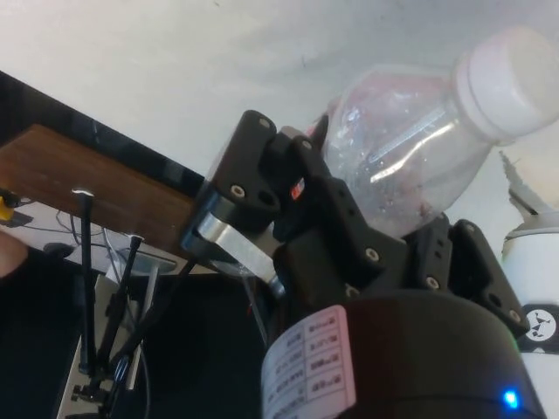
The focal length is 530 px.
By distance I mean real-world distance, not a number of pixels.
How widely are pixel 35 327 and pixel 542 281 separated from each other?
205.5cm

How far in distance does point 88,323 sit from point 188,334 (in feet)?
1.950

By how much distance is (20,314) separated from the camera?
2.190 meters

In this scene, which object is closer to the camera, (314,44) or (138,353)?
(314,44)

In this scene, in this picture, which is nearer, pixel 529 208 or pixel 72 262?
pixel 529 208

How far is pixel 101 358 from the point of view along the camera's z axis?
1.028 meters

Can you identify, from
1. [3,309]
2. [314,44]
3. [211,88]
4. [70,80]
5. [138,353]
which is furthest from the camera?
[3,309]

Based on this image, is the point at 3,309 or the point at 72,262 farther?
the point at 3,309

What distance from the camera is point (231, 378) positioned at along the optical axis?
61.26 inches

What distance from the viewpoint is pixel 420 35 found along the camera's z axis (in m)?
0.392

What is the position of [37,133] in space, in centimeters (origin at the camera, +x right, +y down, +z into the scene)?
(-36.4, -12.9, 80.1)

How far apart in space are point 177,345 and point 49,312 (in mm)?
887

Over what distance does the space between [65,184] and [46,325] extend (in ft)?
4.555

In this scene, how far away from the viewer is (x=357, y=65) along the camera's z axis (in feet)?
1.438

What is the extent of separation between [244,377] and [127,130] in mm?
1086

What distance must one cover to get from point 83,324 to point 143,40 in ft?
2.336

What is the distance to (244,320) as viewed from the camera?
1.583 m

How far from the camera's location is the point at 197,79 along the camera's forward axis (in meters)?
0.504

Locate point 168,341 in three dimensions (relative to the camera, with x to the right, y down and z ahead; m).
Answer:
(-0.335, 0.364, 1.582)

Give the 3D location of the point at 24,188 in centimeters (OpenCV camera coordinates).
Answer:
(-51.1, -6.2, 107.0)

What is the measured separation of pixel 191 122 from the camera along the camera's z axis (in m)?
0.587

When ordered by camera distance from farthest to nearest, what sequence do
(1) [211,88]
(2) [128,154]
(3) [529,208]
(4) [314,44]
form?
1. (2) [128,154]
2. (3) [529,208]
3. (1) [211,88]
4. (4) [314,44]

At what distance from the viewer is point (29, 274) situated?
88.09 inches
